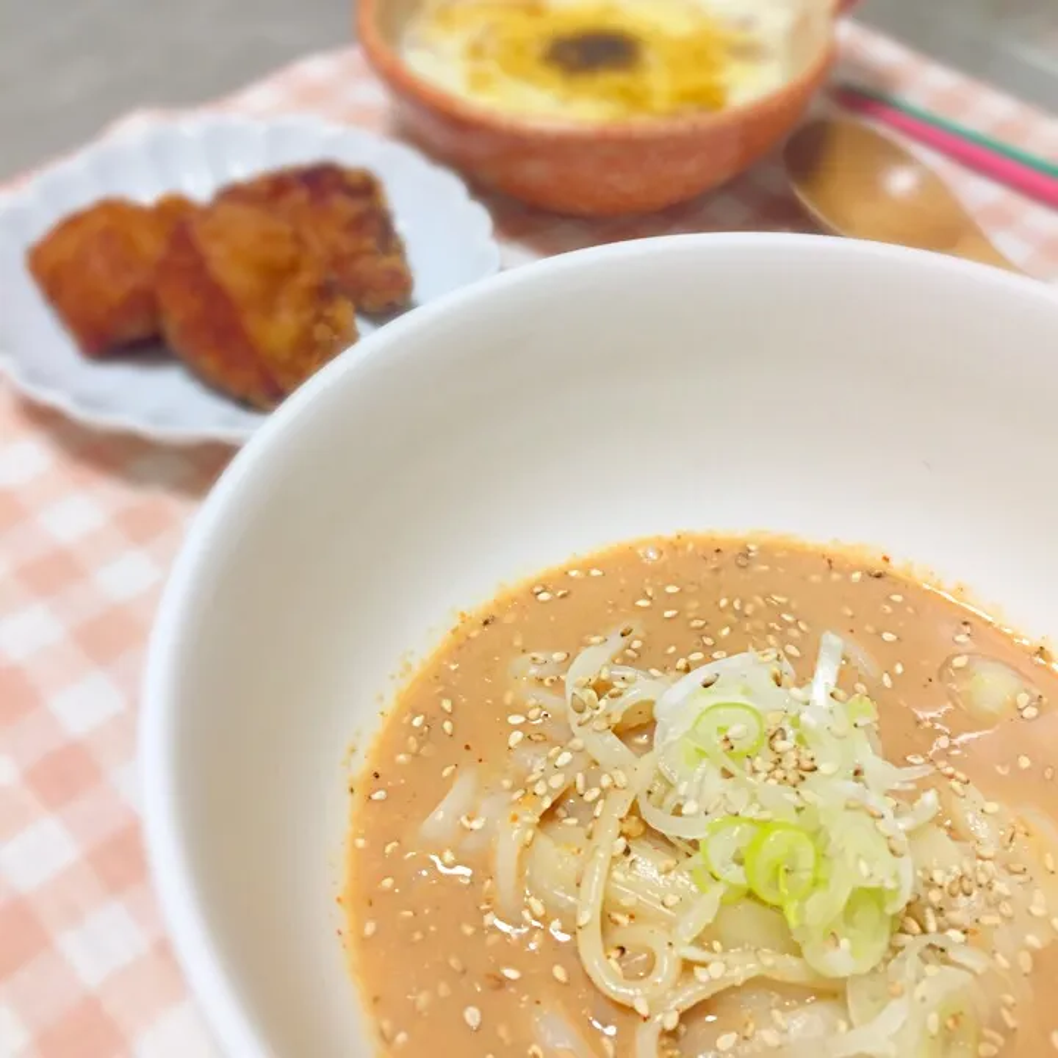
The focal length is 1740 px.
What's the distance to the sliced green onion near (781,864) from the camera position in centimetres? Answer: 28.6
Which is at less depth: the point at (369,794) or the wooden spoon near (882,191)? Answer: point at (369,794)
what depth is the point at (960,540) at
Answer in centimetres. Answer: 34.1
